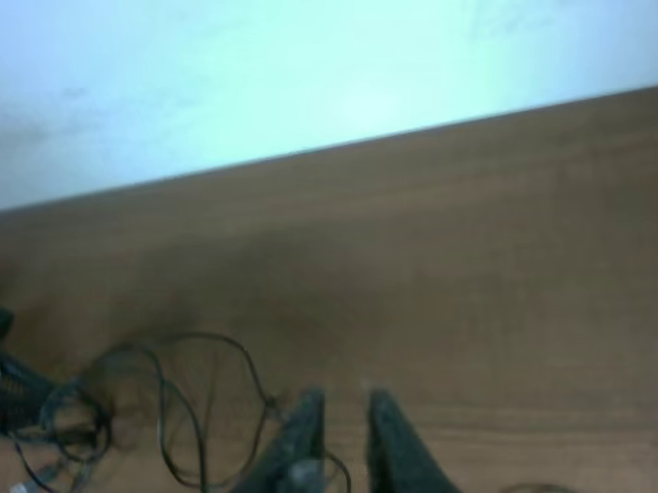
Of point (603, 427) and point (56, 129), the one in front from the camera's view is point (603, 427).
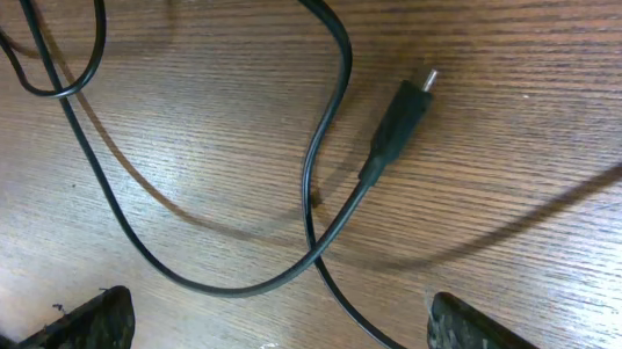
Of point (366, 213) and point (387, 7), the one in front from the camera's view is point (387, 7).
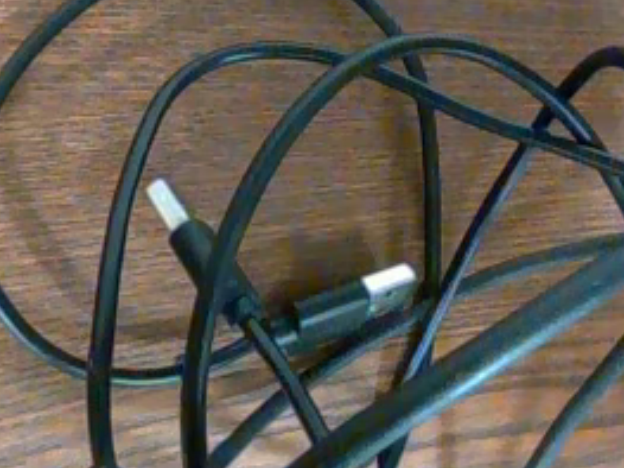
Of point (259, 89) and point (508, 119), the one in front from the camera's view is point (259, 89).
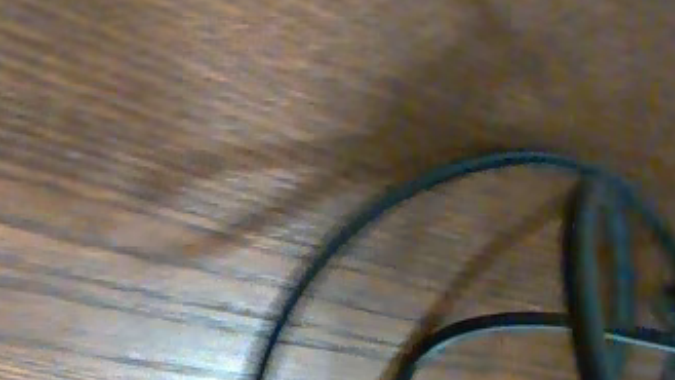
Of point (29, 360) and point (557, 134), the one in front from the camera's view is point (29, 360).
